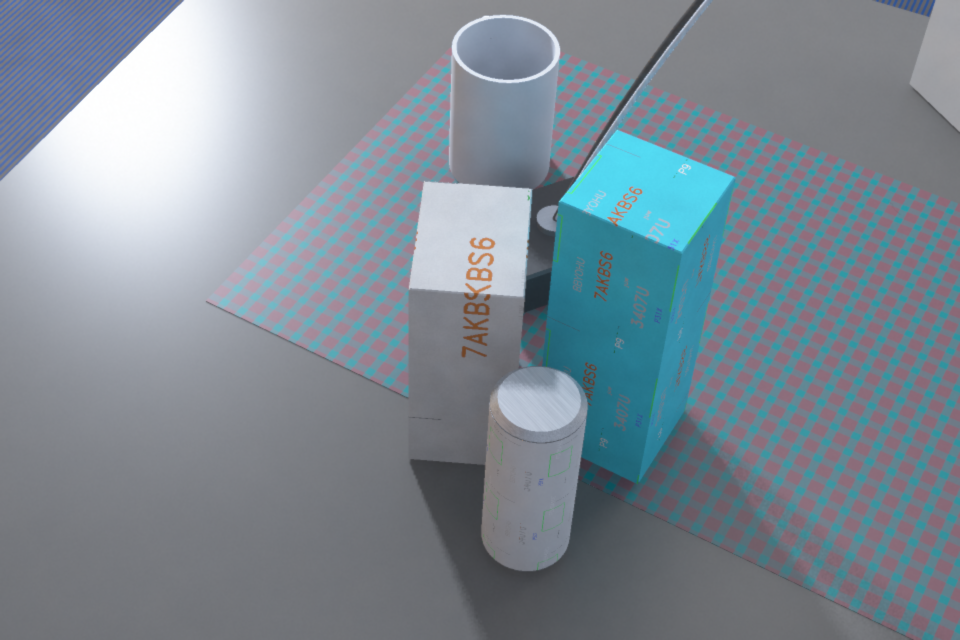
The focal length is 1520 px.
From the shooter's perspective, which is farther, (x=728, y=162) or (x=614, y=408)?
(x=728, y=162)

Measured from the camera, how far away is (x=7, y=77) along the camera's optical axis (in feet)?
8.048

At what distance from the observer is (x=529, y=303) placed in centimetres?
103.6

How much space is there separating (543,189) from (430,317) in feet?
0.807

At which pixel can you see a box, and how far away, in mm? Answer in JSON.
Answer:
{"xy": [634, 293], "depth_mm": 836}

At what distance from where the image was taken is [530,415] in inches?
32.05

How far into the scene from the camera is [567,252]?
84.3 centimetres

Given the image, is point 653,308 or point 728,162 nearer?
point 653,308

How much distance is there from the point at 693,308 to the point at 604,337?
0.055 m

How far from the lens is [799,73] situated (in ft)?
4.032

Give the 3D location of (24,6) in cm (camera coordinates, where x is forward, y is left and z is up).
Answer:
(257.8, 77.0, 53.0)

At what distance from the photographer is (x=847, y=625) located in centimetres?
88.9

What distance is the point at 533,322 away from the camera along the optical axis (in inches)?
40.86

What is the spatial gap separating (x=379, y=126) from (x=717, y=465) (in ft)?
1.274

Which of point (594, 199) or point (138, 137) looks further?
point (138, 137)

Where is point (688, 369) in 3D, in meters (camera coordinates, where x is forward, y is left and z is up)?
(0.944, -0.129, -0.031)

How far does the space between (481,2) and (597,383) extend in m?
0.485

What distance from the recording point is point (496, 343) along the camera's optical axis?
0.869 m
